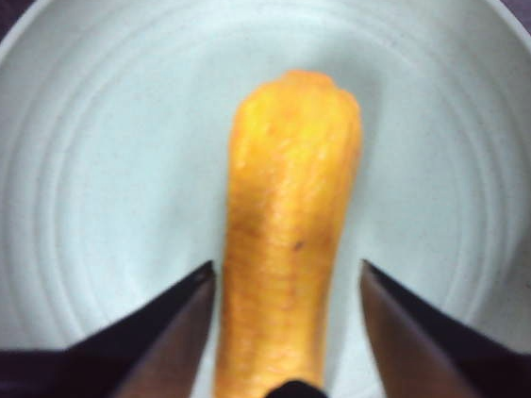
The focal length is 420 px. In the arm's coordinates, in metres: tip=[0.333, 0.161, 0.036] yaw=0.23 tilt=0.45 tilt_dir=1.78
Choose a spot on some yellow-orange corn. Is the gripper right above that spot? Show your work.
Yellow-orange corn: at (290, 220)
Spot straight below the gripper: (288, 271)
Gap right in the picture ≈ 0.001 m
Gap up in the picture ≈ 0.016 m
Picture right, in the arm's axes = (cos(yaw), sin(yaw)) = (cos(0.23), sin(0.23)) = (0.974, 0.228)
Picture up, in the arm's axes = (-sin(yaw), cos(yaw)) = (-0.228, 0.974)
Move = gap right * picture right + gap up * picture up = 0.001 * (0.974, 0.228) + 0.016 * (-0.228, 0.974) = (-0.003, 0.016) m
New position = tip + move = (0.333, 0.161) + (-0.003, 0.016) = (0.330, 0.177) m
Distance to move = sqrt((-0.003)^2 + 0.016^2) = 0.016 m
Lined up (within 0.02 m)? 0.016 < 0.02, so yes
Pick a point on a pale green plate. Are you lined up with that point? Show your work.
Pale green plate: at (103, 153)
Spot straight below the gripper: (288, 271)
Gap right in the picture ≈ -0.067 m
Gap up in the picture ≈ 0.039 m
Picture right, in the arm's axes = (cos(yaw), sin(yaw)) = (cos(0.23), sin(0.23)) = (0.974, 0.228)
Picture up, in the arm's axes = (-sin(yaw), cos(yaw)) = (-0.228, 0.974)
Move = gap right * picture right + gap up * picture up = -0.067 * (0.974, 0.228) + 0.039 * (-0.228, 0.974) = (-0.074, 0.023) m
New position = tip + move = (0.333, 0.161) + (-0.074, 0.023) = (0.259, 0.184) m
Distance to move = sqrt((-0.074)^2 + 0.023^2) = 0.077 m
Lined up (within 0.02 m)? 0.077 >= 0.02, so no
